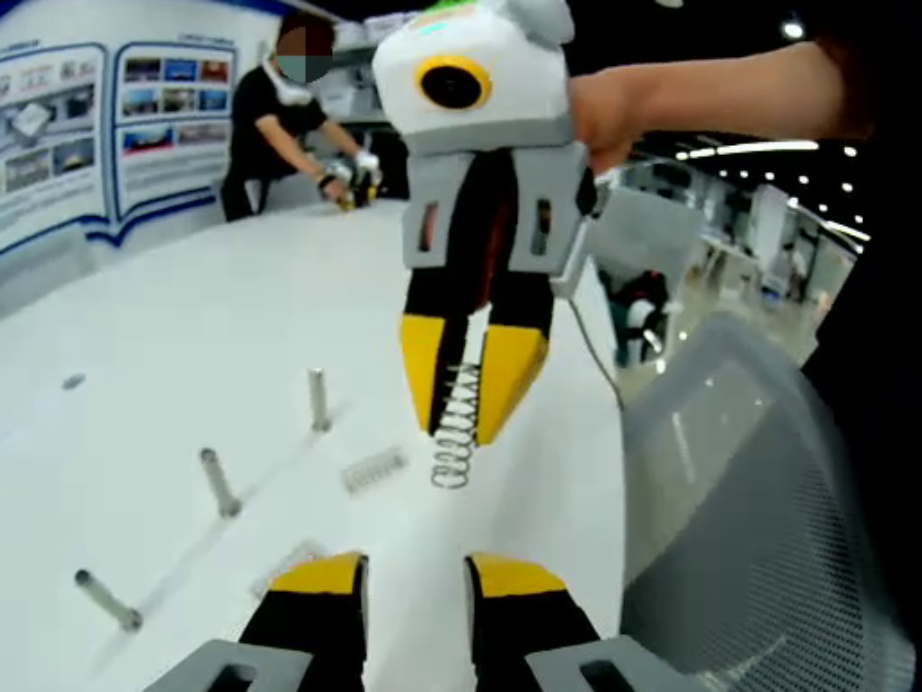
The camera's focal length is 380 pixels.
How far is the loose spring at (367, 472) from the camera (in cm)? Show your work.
True size ≈ 5.3 cm
Opposite edges: (343, 485), (404, 454)
Apparent size = √((404 - 343)² + (485 - 454)²) = 68 px
Depth = focal length × true size / apparent size = 380 × 5.3 / 68 = 29.6 cm
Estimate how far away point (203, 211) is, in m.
2.14
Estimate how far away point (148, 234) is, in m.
1.81
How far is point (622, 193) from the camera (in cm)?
112.2
